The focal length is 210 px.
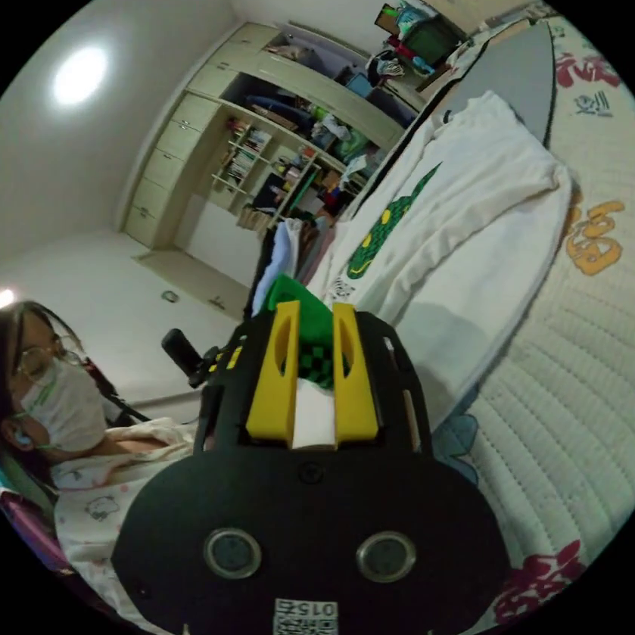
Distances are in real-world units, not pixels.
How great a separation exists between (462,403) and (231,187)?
198.34 inches

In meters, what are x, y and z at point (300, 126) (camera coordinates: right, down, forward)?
(-0.282, -3.353, 2.872)

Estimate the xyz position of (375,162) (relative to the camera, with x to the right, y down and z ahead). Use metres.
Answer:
(1.047, -2.738, 3.143)

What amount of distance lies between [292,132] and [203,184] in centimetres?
230.5

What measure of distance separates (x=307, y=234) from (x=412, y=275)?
107.3cm

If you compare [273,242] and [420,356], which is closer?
[420,356]

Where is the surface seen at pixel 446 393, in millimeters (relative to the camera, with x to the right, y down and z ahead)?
(121, 71, 174)

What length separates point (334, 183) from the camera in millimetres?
3442

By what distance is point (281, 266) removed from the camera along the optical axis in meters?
1.206

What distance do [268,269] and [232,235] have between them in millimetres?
3810

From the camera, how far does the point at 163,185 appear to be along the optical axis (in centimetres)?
305.9

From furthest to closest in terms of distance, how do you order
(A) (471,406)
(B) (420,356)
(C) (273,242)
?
(C) (273,242) > (B) (420,356) > (A) (471,406)

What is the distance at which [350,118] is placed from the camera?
2.650 metres

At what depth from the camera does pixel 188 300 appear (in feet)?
11.055

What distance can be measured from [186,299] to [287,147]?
3.570 metres

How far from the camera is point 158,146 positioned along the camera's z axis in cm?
264.9

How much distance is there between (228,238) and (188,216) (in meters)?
1.148

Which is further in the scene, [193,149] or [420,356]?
[193,149]

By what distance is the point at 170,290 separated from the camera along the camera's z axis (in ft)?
10.569

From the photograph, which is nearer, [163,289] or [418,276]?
[418,276]

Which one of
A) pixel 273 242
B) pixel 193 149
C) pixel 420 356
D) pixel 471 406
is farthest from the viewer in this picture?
pixel 193 149

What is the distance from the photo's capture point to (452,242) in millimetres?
243

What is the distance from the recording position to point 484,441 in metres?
0.123
